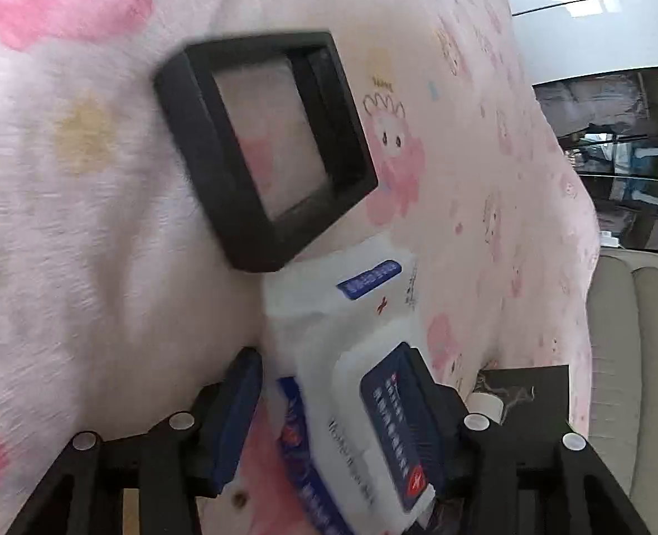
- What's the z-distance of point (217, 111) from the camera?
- About 74mm.
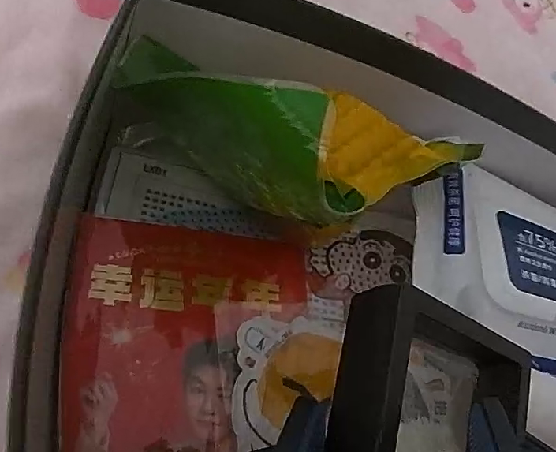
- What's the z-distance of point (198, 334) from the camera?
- About 160mm.
